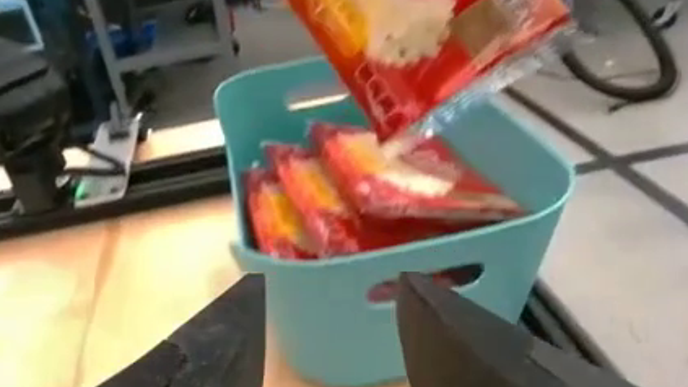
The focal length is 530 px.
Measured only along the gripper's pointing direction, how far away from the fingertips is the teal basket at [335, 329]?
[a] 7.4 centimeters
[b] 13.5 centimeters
[b]
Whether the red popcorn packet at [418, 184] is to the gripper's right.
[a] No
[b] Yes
[b]
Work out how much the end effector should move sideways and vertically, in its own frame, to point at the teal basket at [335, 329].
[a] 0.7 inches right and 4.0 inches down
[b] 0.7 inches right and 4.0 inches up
[a]
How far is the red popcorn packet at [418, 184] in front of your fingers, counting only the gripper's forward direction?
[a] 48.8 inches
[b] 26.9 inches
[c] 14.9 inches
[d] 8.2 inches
[d]
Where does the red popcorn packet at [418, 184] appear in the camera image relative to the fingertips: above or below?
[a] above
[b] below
[a]
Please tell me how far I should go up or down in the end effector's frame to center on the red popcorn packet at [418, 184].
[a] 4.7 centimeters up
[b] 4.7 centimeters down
[b]
